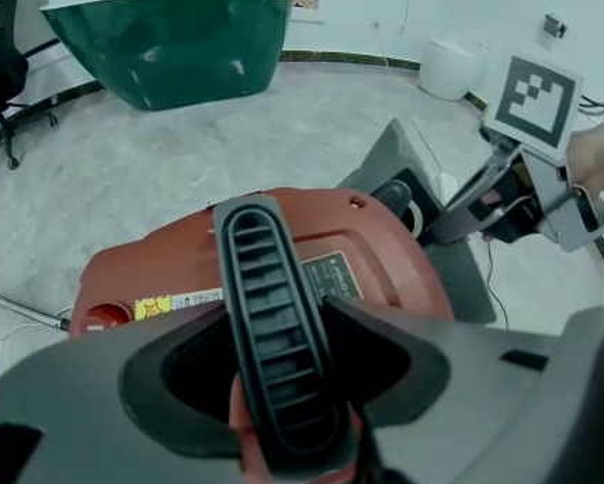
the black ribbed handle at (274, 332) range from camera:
8.3 cm
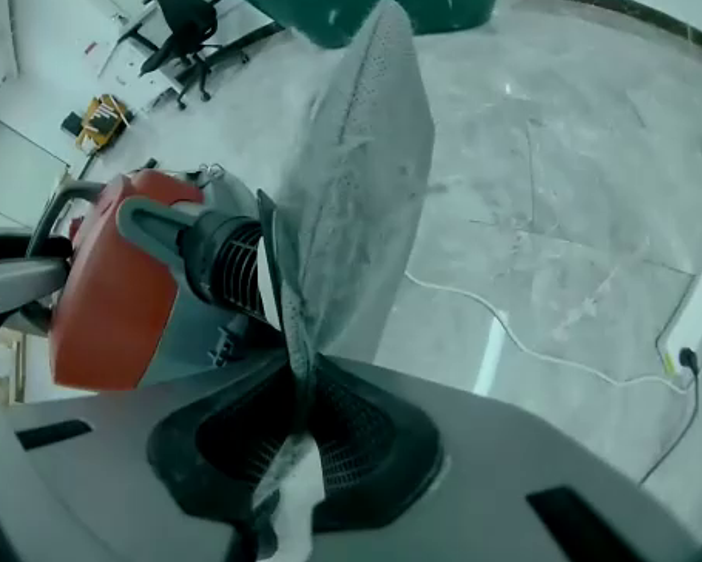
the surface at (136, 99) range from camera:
127.7 cm
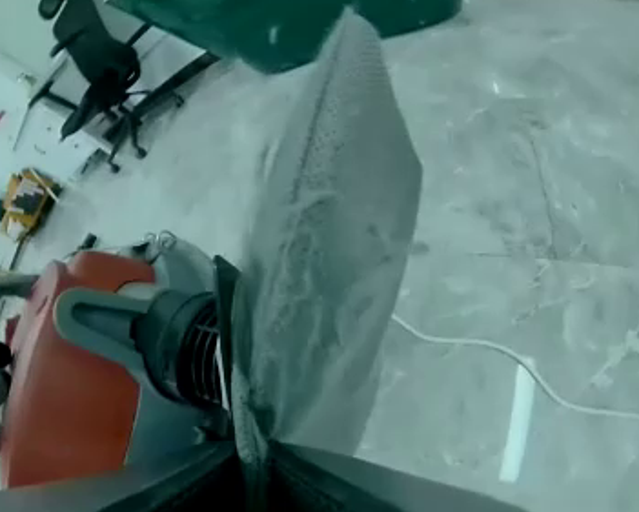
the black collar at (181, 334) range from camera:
10.3 cm
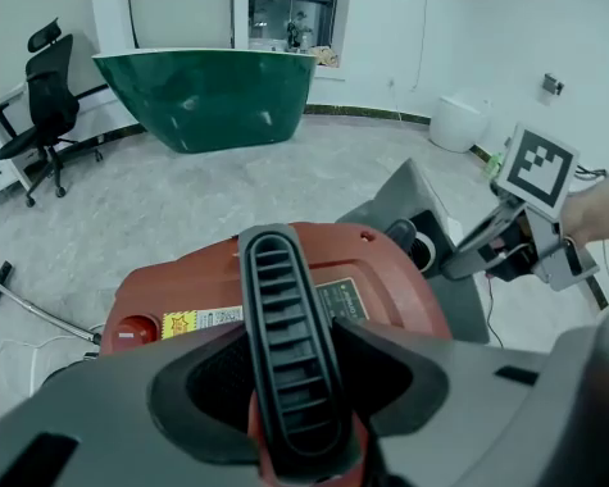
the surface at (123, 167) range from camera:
85.5 cm
